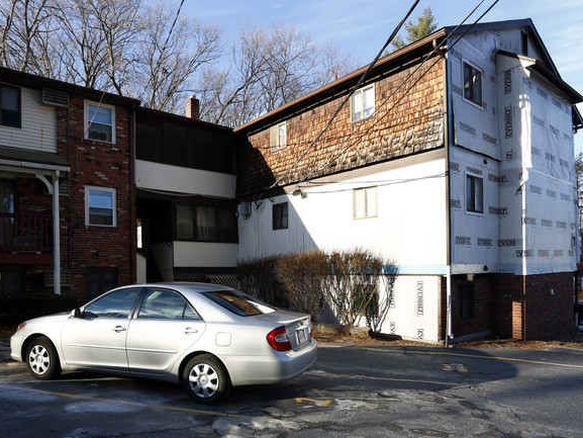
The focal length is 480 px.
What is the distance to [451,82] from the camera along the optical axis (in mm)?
12318

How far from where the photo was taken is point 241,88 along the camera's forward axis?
112 feet

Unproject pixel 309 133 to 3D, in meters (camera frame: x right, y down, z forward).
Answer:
(0.63, -2.96, 16.42)

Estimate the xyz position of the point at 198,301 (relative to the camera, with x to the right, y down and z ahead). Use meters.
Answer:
(-1.20, 1.07, 6.16)

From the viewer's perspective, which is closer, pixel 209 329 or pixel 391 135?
pixel 209 329

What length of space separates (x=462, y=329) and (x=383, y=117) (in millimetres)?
6262

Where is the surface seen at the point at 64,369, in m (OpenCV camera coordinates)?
(-3.27, 2.17, 6.83)

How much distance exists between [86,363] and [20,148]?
9616 millimetres

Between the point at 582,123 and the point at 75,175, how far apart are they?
1839 centimetres

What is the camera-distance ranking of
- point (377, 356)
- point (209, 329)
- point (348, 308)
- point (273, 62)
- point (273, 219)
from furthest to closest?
1. point (273, 62)
2. point (273, 219)
3. point (348, 308)
4. point (377, 356)
5. point (209, 329)

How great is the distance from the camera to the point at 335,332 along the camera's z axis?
13387 millimetres

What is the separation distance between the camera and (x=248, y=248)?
61.1 feet

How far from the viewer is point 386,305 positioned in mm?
13055

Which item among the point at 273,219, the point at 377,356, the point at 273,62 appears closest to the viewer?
the point at 377,356

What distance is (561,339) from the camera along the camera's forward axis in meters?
15.4

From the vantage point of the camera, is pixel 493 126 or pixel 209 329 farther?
pixel 493 126

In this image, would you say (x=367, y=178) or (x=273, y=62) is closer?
(x=367, y=178)

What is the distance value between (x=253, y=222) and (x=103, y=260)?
18.9 ft

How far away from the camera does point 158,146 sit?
56.0 feet

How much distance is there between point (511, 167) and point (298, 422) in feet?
36.4

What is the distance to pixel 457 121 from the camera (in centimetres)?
1231

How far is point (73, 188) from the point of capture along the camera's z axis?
14596 mm

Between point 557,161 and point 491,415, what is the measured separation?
12062mm
